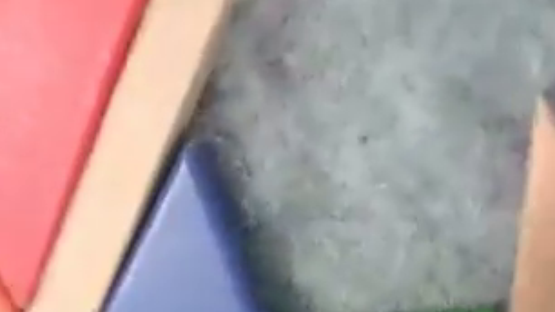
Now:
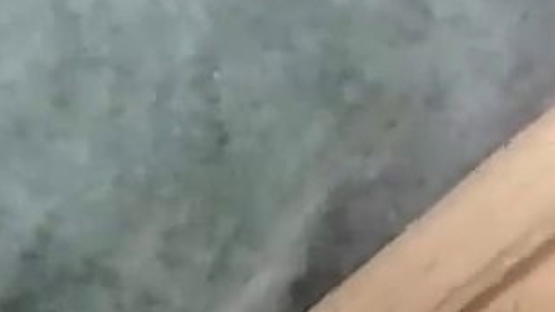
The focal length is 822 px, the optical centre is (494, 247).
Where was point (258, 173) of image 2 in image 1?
out of view
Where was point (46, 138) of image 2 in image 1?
out of view
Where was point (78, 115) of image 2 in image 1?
out of view
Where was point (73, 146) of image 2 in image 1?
out of view
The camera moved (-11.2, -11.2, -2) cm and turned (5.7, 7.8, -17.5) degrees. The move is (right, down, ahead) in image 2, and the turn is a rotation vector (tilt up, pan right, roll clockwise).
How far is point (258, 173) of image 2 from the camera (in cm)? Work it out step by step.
Same point in image 1: out of view, so can't triangulate
Estimated depth ≈ 11.3 cm
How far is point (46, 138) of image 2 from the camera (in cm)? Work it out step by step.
Same point in image 1: out of view, so can't triangulate
Estimated depth ≈ 11.1 cm
